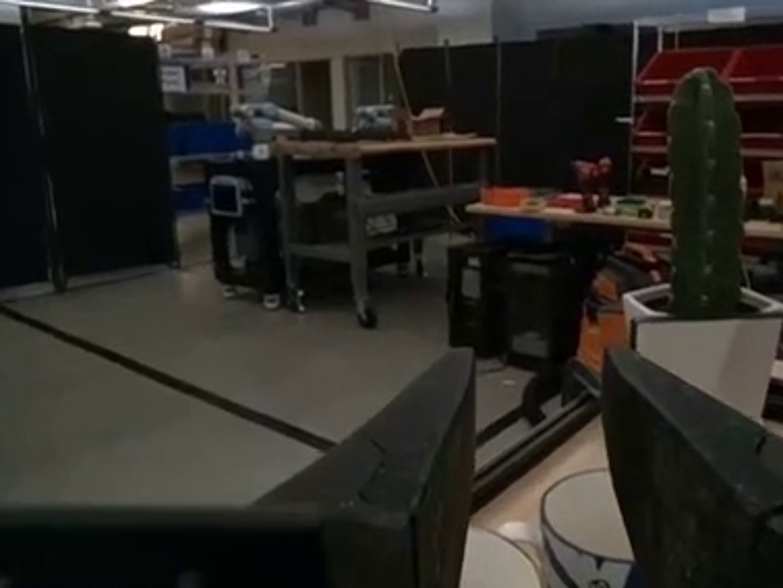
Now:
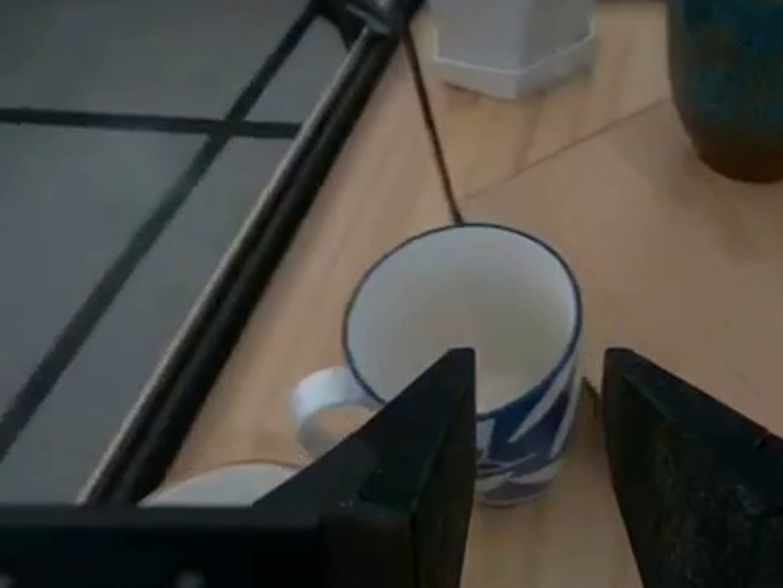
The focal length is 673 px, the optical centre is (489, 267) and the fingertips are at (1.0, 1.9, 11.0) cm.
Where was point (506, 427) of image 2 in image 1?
[634, 585]
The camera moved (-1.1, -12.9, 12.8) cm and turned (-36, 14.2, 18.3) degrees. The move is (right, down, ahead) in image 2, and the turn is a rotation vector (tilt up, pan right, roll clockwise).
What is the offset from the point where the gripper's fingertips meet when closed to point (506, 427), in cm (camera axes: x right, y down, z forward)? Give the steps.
Match in image 1: (634, 585)
Lens distortion: small
Corrected for the turn = (634, 585) rotated by (36, -14.2, -18.3) degrees = (477, 113)
Shift in y = 113 - 427 = -314 px
Pixels from centre = 113 - 267 = -154 px
Depth = (focal length * move down - pixels from centre * move ahead) / shift = (673 * (-12.9) - (-154) * 12.8) / (-314) = (-8681.7 - (-1971.2)) / (-314) = -6710.5 / (-314) = 21.4 cm
Right of the camera = (x - centre x) * depth / focal length = (506 - 489) * 21.4 / 673 = 0.5 cm
Down from the camera = (y - centre y) * depth / focal length = (427 - 267) * 21.4 / 673 = 5.1 cm
From the fingertips = (right, down, depth) - fingertips = (0.5, 5.1, 21.4) - (1.0, 1.9, 11.0) = (-0.5, 3.2, 10.4) cm
Between the fingers? no
